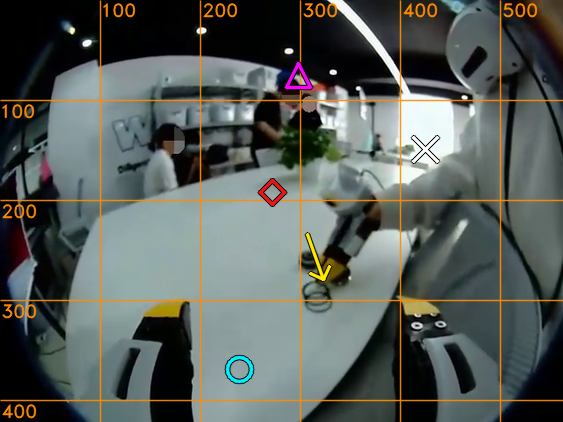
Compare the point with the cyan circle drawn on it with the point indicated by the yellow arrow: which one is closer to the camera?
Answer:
The point with the cyan circle drawn on it
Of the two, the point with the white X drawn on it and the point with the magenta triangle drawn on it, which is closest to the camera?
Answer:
The point with the magenta triangle drawn on it
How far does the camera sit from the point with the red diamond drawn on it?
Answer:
0.836 m
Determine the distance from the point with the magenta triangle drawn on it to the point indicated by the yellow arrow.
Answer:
4.229 m
